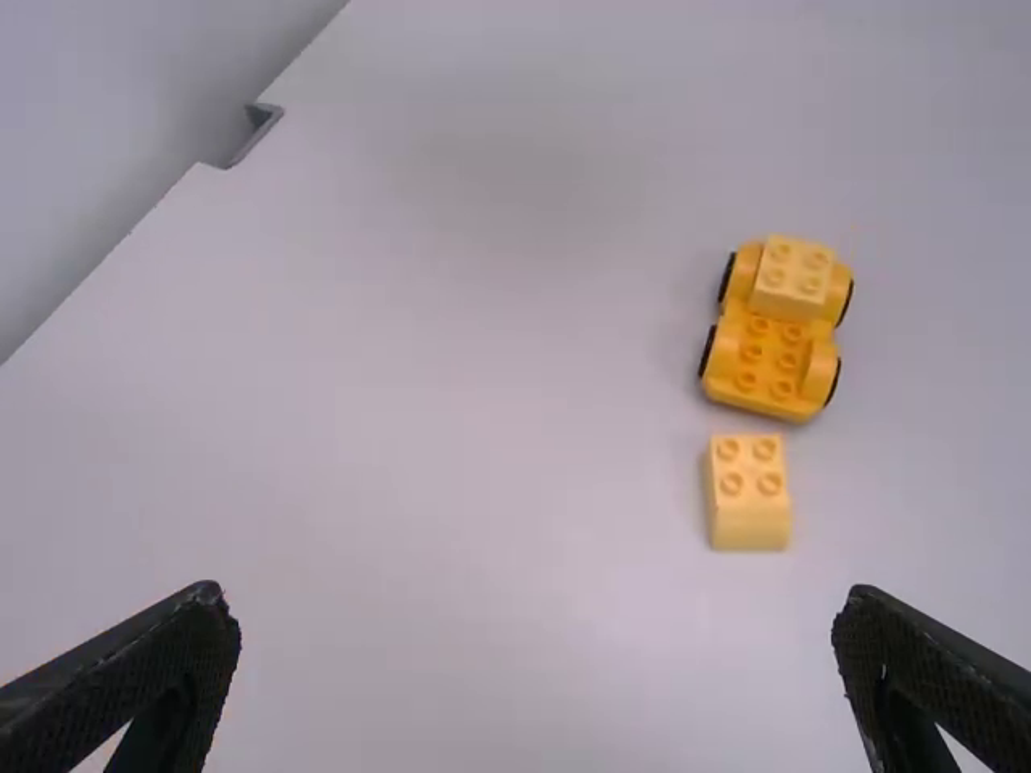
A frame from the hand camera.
Question: Check the length of the block at (743, 466). (in meters) Digits only.
Answer: 0.050

Question: Could you tell me the width of the block at (743, 466) (meters)? Digits only.
Answer: 0.034

